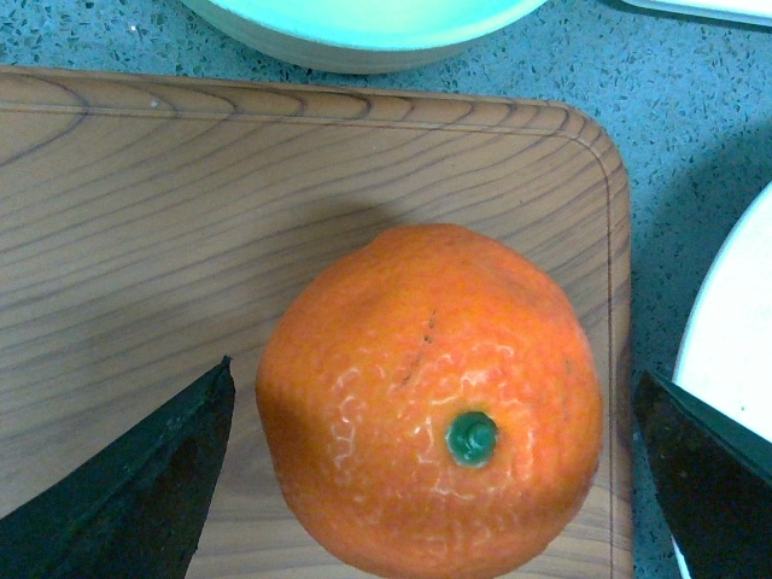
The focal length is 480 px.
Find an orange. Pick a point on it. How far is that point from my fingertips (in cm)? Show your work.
Where the fingertips would meet: pixel (434, 384), depth ≈ 10.2 cm
Orange: pixel (422, 363), depth ≈ 7.5 cm
Ahead = object depth - fingertip depth = 7.5 - 10.2 = -2.7 cm
Right of the fingertips ≈ -0.4 cm
Down from the fingertips ≈ -0.8 cm
Distance = √(ahead² + right² + down²) = √((-2.7)² + (-0.4)² + (-0.8)²) = 2.8 cm
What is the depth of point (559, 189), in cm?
15.9
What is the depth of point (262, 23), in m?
0.095
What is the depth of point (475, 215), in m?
0.152
